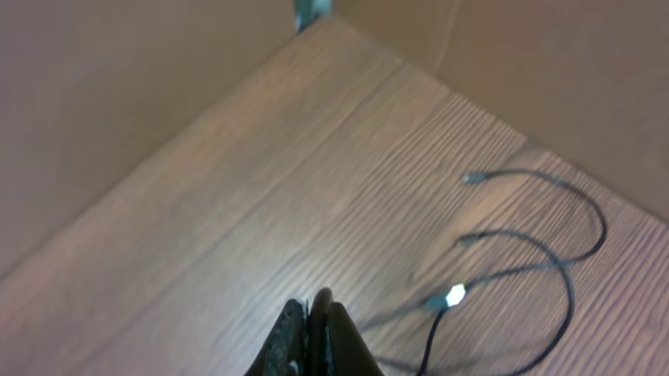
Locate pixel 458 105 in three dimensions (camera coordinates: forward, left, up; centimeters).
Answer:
(52.1, -17.6, 11.7)

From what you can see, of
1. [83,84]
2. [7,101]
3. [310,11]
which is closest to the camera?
[7,101]

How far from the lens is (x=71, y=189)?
0.45m

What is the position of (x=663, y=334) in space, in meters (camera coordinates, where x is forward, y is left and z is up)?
(0.394, -0.349, -0.155)

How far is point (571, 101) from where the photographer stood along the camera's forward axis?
0.41m

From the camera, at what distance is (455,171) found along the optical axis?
0.48m

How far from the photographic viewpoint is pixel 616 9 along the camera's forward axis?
32.2 cm

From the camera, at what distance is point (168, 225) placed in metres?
0.47

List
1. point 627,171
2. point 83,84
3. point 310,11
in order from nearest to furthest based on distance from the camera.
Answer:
point 83,84 → point 627,171 → point 310,11

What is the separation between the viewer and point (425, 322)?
0.41 meters

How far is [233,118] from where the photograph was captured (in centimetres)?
53.5

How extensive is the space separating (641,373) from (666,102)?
273 millimetres

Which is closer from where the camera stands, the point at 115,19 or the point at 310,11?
the point at 115,19

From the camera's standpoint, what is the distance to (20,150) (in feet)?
1.23

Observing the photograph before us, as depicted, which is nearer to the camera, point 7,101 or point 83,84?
point 7,101

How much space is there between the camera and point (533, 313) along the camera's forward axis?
40.9 centimetres

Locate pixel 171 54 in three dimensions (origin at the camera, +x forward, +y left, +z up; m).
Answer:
(0.447, 0.205, 0.168)

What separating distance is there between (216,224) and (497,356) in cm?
36.4

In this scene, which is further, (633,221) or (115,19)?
(633,221)

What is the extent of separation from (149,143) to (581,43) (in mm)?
531

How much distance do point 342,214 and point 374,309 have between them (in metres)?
0.12

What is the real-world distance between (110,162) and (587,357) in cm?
61.0

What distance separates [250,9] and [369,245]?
362mm
